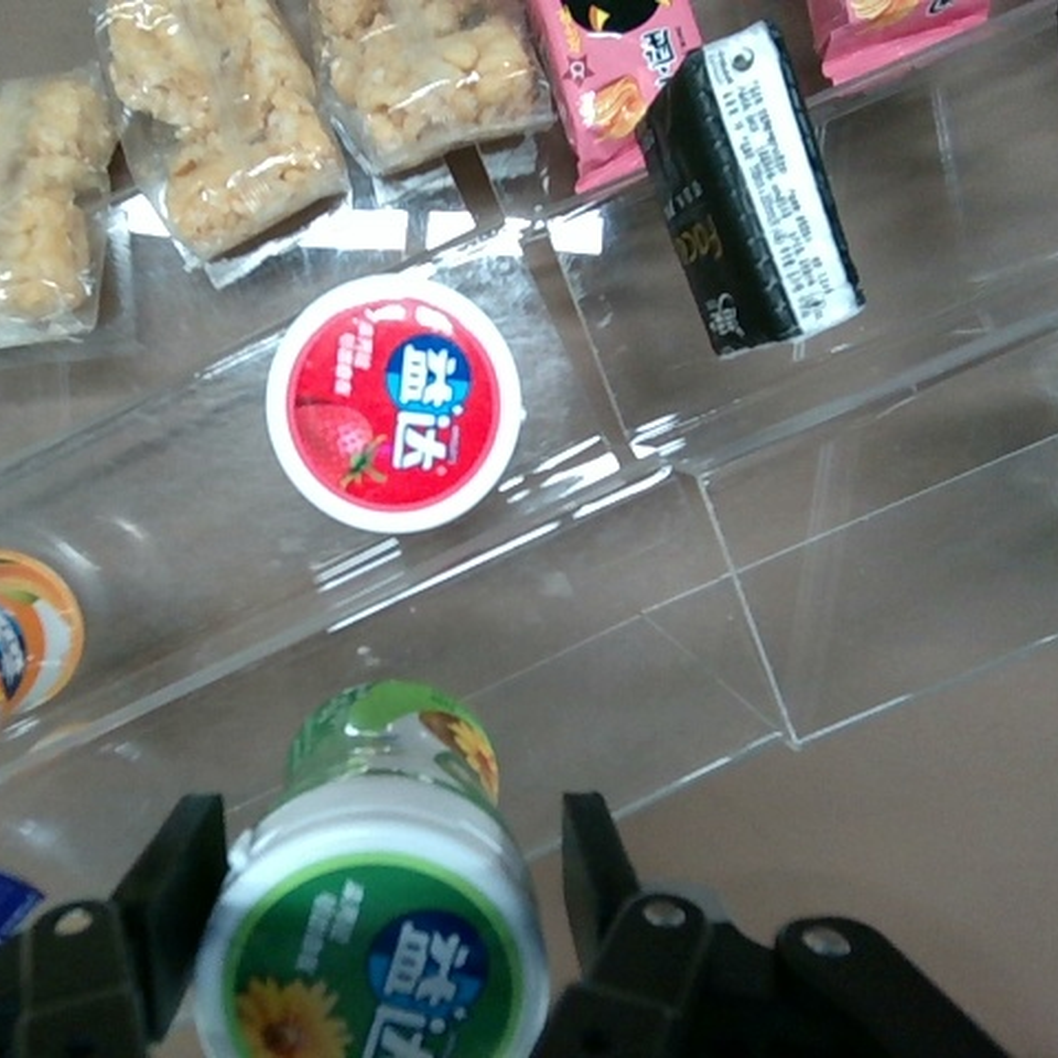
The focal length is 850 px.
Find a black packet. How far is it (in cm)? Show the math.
Pixel: (735, 164)
Edge pixels: (696, 48), (793, 337)
Apparent size = sqrt((793 - 696)**2 + (337 - 48)**2) = 305 px
True size ~ 7.3 cm
Depth = focal length * true size / apparent size = 850 * 7.3 / 305 = 20.3 cm
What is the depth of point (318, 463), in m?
0.182
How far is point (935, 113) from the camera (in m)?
0.341
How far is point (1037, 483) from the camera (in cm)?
35.4
